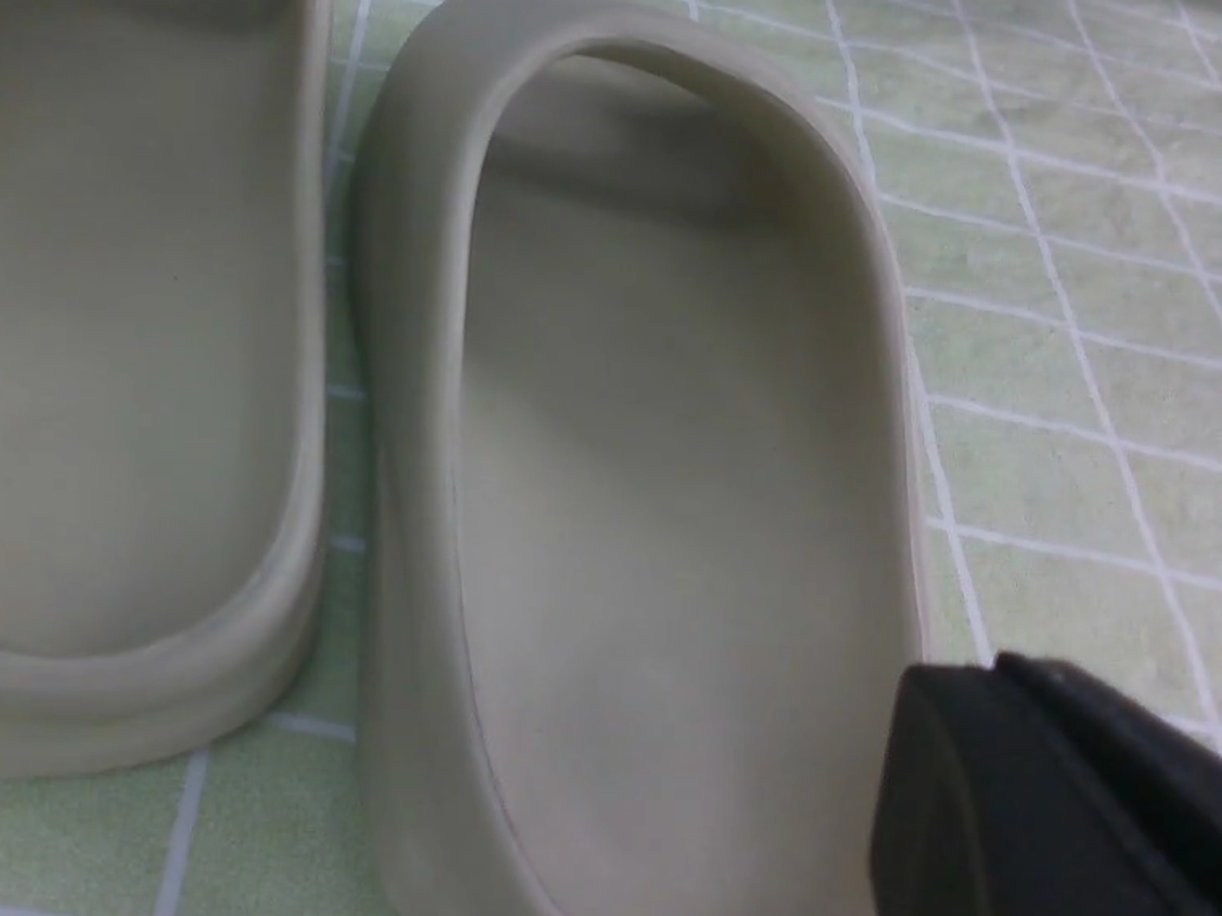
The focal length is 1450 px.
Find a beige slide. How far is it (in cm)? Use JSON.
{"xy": [659, 496], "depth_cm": 26.0}
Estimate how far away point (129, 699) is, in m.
0.201
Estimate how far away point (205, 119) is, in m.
0.298
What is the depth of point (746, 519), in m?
0.257
